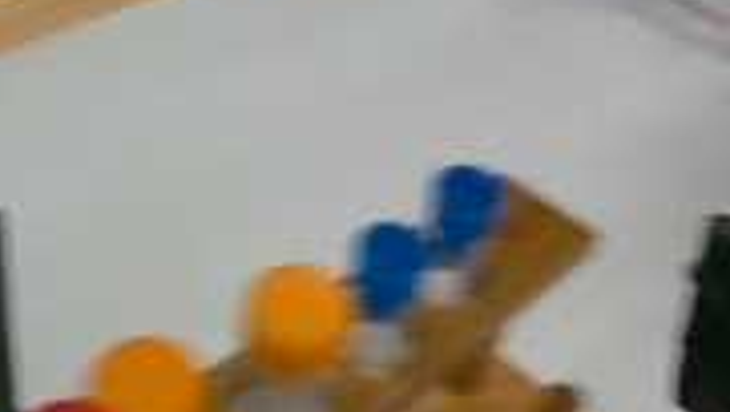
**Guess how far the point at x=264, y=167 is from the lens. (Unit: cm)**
Roughly 39 cm.

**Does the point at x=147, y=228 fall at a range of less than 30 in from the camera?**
Yes.

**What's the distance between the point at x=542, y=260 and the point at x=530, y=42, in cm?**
Roughly 27 cm.

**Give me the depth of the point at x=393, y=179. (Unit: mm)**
Roughly 391 mm.

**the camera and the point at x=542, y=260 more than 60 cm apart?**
No.

